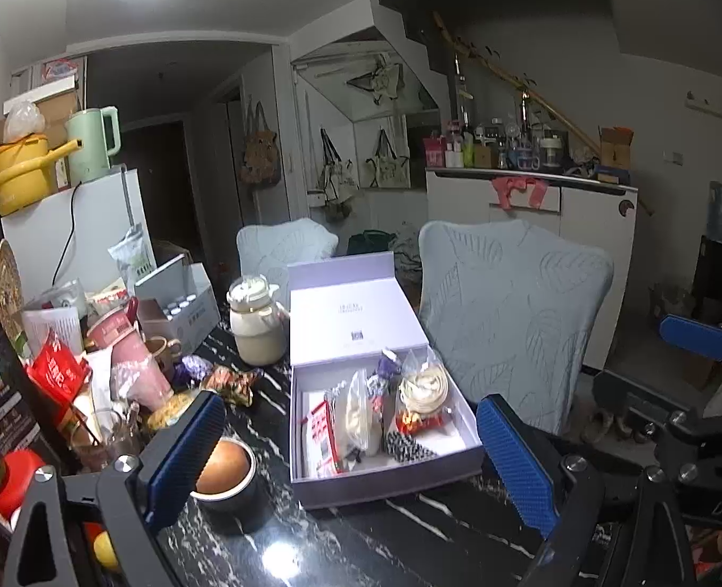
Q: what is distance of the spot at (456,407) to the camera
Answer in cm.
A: roughly 40.8 cm
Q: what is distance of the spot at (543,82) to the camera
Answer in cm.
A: roughly 139.3 cm
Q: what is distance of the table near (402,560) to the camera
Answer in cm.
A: roughly 24.5 cm
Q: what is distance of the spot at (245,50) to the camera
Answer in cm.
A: roughly 164.7 cm
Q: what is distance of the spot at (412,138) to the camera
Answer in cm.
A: roughly 257.6 cm
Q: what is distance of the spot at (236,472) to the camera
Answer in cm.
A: roughly 29.7 cm
